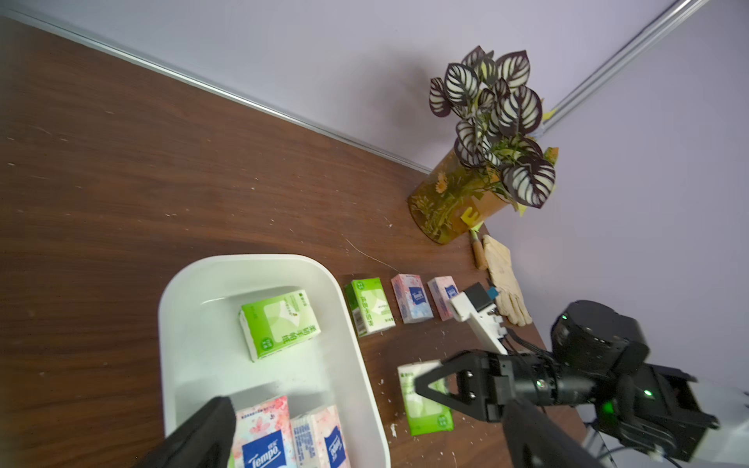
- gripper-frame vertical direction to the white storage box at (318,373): down
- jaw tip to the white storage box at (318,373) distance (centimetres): 24
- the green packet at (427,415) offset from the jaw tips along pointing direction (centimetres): 14
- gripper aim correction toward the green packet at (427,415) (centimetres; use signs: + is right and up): 6, -21
